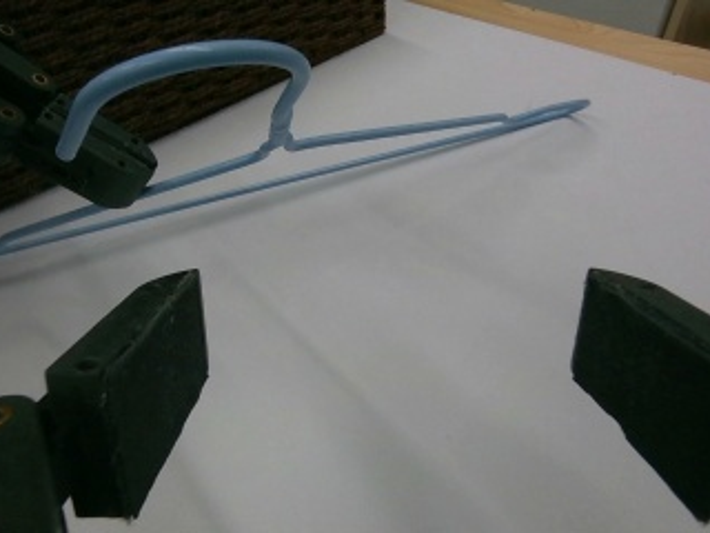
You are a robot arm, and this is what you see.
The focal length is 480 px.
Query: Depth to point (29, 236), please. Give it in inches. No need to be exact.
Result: 11 inches
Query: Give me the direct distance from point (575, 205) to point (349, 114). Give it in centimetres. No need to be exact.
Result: 16 centimetres
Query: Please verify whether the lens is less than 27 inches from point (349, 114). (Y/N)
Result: Y
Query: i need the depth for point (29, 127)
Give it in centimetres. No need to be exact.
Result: 16 centimetres
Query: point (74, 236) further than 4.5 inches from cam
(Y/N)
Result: Y
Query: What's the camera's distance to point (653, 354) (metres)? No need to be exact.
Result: 0.08 metres
